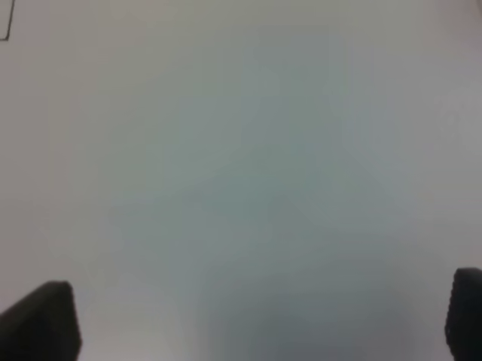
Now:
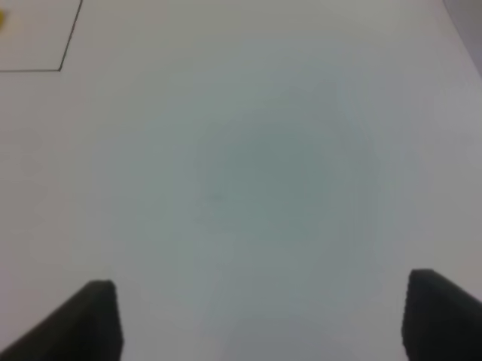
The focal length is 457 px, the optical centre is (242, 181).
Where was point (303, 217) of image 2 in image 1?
[286, 219]
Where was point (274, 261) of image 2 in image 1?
[255, 272]
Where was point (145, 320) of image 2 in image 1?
[123, 346]
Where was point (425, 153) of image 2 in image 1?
[420, 133]
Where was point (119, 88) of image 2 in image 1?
[75, 59]
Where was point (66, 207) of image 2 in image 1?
[28, 217]
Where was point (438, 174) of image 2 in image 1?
[433, 159]
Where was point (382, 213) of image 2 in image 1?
[370, 211]
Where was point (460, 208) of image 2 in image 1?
[453, 202]
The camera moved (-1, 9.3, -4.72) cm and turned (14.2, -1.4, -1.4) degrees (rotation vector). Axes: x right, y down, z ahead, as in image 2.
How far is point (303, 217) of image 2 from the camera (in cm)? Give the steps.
Match in image 1: (286, 219)
Lens distortion: small
With the camera's turn undone = (286, 219) rotated by (-14.2, 1.4, 1.4) degrees = (298, 340)
Shift in y = 340 - 217 = 123 px
Pixels from centre = 340 - 181 = 159 px
Depth = (focal length * move down - pixels from centre * move ahead) / shift = (457 * 9.3 - 159 * (-4.72)) / 123 = (4250.1 - (-750.48)) / 123 = 5000.58 / 123 = 40.7 cm
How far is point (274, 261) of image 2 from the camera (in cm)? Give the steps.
Match in image 1: (255, 272)
Lens distortion: small
With the camera's turn undone = (255, 272) rotated by (-14.2, 1.4, 1.4) degrees = (264, 399)
Shift in y = 399 - 261 = 138 px
Pixels from centre = 399 - 181 = 218 px
Depth = (focal length * move down - pixels from centre * move ahead) / shift = (457 * 9.3 - 218 * (-4.72)) / 138 = (4250.1 - (-1028.96)) / 138 = 5279.06 / 138 = 38.3 cm
